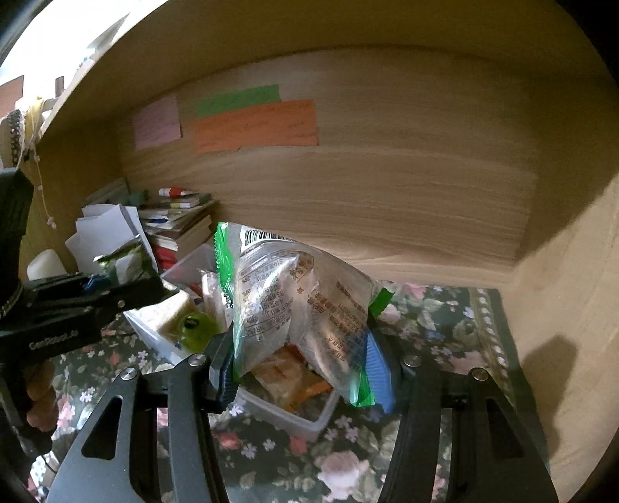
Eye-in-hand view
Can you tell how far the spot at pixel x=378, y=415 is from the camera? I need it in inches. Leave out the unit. 7.3
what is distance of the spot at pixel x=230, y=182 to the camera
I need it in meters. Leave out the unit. 0.359
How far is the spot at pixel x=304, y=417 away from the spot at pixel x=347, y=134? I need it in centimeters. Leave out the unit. 32.0
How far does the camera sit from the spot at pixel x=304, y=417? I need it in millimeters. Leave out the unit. 193
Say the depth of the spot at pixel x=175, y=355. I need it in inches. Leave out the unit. 7.3
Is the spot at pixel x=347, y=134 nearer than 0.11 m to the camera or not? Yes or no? No
